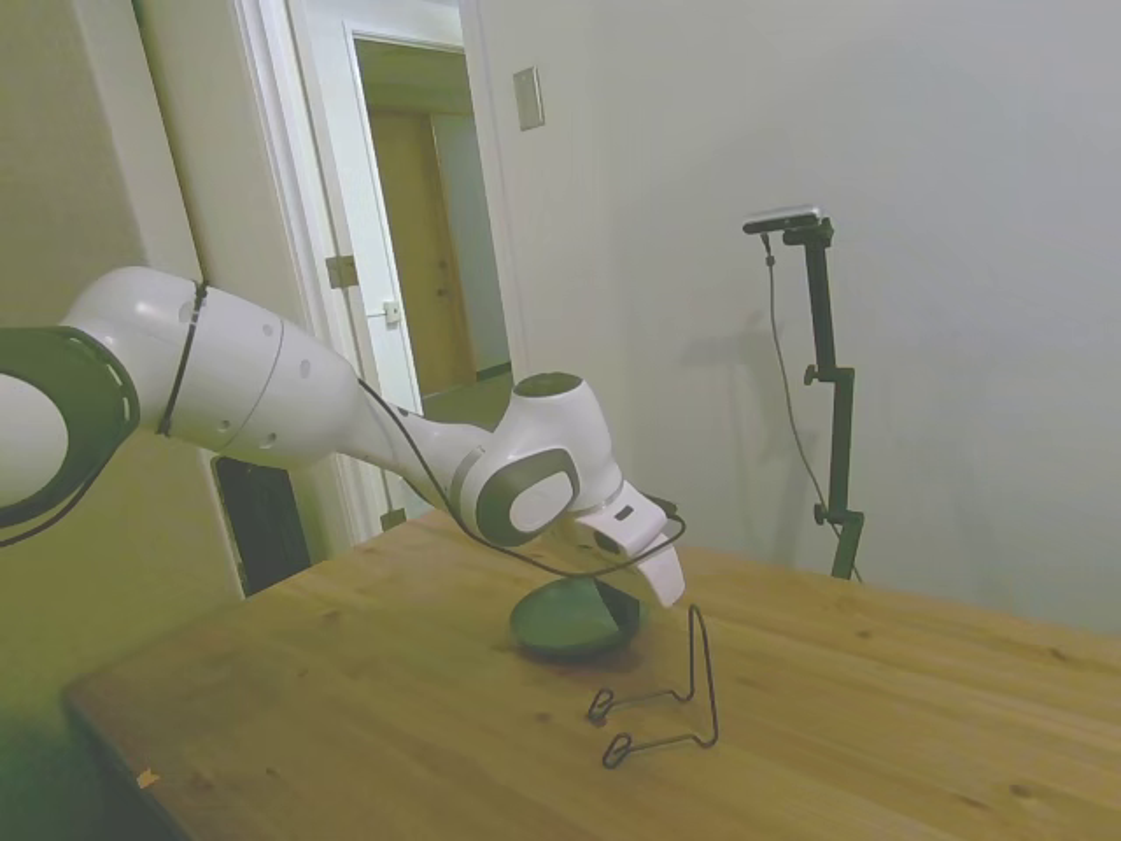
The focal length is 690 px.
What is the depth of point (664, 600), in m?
0.696
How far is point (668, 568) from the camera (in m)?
0.694
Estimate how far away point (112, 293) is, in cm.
41.9
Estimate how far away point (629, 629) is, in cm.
81.2
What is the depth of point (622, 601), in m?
0.782
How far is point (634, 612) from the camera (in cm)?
80.6
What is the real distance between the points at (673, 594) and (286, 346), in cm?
44.4
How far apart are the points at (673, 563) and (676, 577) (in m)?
0.017
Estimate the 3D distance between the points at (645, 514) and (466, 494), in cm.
18.5
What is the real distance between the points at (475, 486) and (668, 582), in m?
0.225
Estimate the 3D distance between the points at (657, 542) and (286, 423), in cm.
38.2
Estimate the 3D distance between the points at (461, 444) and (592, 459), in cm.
13.0
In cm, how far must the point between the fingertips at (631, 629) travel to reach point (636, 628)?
1.2
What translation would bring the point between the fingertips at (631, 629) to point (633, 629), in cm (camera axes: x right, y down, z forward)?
0.1, -0.4, -1.4
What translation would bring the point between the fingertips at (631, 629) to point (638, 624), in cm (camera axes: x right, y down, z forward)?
0.7, -0.9, -0.9
